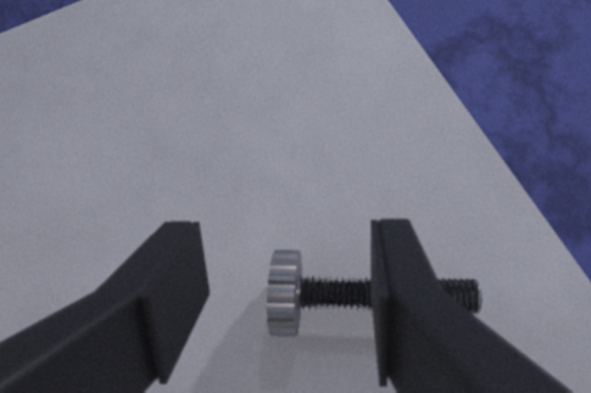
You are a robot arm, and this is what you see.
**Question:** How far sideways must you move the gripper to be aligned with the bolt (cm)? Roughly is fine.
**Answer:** right by 1 cm

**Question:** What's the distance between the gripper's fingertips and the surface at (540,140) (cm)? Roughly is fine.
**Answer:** about 13 cm

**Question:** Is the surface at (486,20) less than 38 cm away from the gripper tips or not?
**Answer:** yes

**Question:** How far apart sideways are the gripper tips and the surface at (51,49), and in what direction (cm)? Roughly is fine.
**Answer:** left by 13 cm

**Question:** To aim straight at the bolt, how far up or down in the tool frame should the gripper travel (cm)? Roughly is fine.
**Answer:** down by 3 cm

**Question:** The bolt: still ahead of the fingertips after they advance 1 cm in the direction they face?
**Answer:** yes

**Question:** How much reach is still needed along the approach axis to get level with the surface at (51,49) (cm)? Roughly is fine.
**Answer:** about 11 cm

